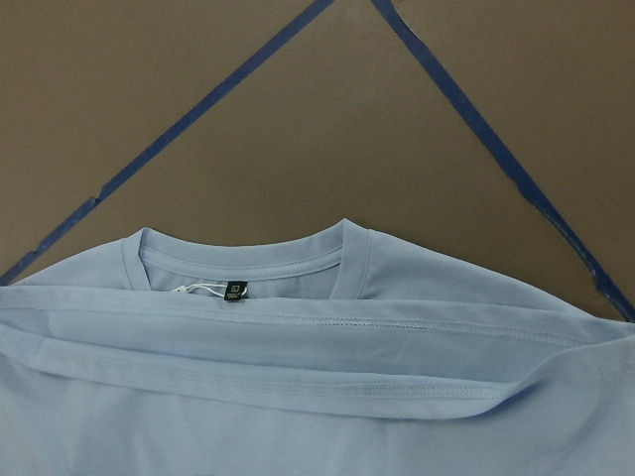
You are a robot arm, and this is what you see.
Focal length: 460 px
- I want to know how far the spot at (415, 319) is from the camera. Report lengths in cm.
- 29.0 centimetres
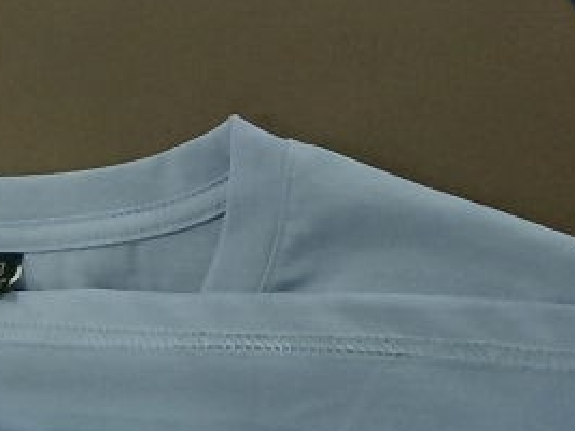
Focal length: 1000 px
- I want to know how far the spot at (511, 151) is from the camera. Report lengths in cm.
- 28.7 centimetres
